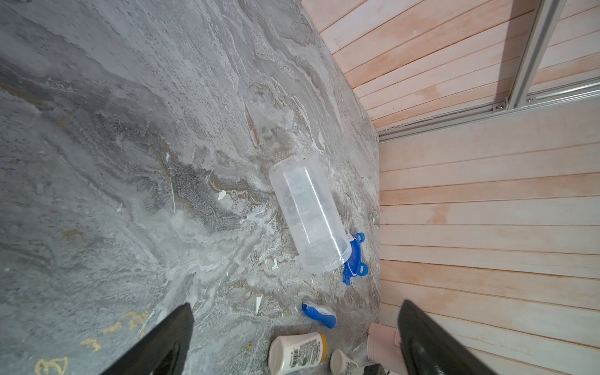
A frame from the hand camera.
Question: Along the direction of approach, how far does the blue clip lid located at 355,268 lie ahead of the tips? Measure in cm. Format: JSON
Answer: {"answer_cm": 30}

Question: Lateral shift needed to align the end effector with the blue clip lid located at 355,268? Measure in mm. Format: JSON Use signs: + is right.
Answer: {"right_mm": 142}

